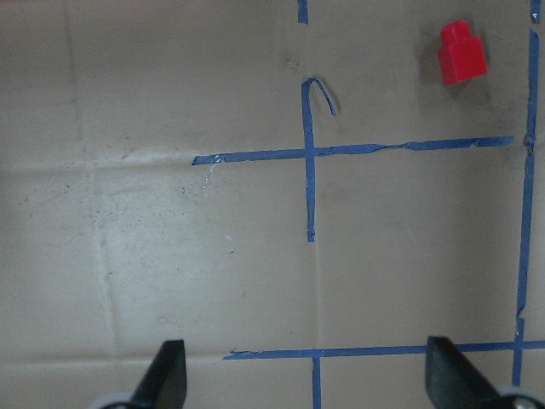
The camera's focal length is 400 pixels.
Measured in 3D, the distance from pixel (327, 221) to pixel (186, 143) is 181 millimeters.
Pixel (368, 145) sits 434 millimeters from the camera.
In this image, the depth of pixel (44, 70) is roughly 434 millimeters.
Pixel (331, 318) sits 471 millimeters from the camera.
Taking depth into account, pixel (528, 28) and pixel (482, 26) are 48 millimeters apart.
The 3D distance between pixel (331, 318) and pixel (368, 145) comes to 206 millimeters.
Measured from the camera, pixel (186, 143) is 441 millimeters away.
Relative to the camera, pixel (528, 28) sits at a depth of 407 millimeters.
